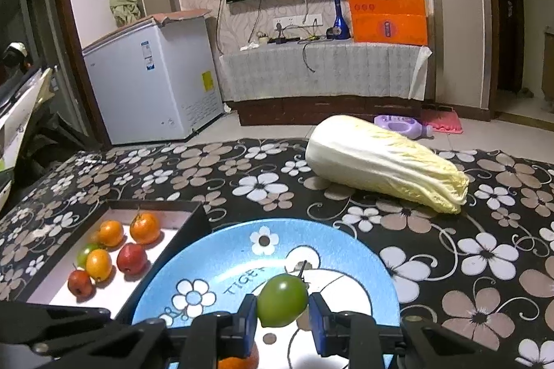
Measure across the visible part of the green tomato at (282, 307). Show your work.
Actual size ≈ 2.5 cm
Edges: (282, 274), (282, 327)
Size in the image = 327 − 274 = 53 px
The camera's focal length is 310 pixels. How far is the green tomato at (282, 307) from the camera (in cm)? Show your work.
Distance = focal length × actual size ÷ size in the image = 310 × 2.5 ÷ 53 = 14.6 cm
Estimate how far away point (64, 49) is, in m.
1.618
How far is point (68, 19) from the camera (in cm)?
143.8
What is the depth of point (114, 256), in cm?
33.9
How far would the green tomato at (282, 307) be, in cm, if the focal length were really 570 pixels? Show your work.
Distance = focal length × actual size ÷ size in the image = 570 × 2.5 ÷ 53 = 26.9 cm
